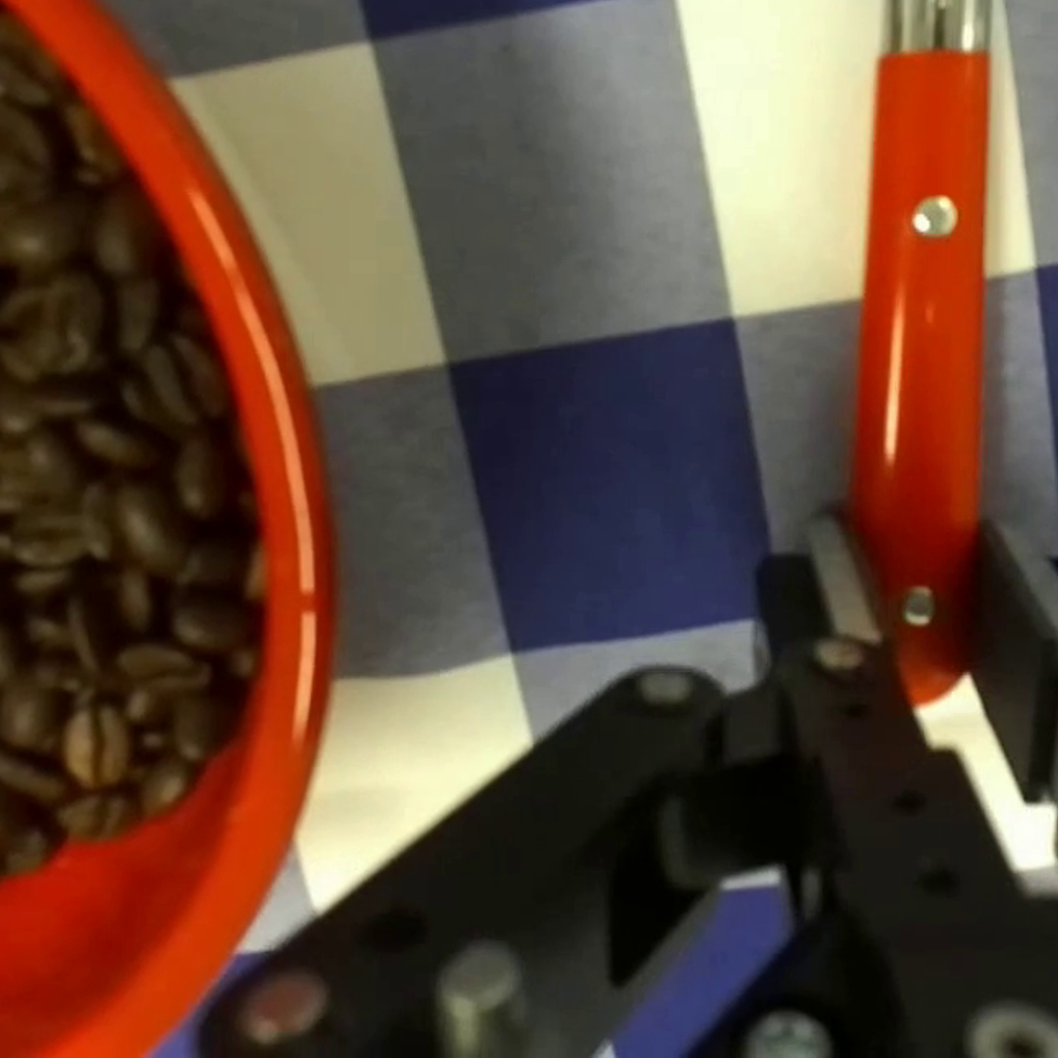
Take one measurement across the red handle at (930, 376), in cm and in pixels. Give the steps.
Actual size ~ 1.6 cm
Opposite edges: (859, 374), (981, 378)
Size in the image = sqrt((981 - 859)**2 + (378 - 374)**2) = 122 px
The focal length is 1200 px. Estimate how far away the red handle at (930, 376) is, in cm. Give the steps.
Depth = focal length * actual size / size in the image = 1200 * 1.6 / 122 = 15.7 cm
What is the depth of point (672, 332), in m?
0.165
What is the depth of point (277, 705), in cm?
12.2
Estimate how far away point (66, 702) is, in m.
0.155
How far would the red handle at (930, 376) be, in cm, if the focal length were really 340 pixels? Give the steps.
Depth = focal length * actual size / size in the image = 340 * 1.6 / 122 = 4.5 cm
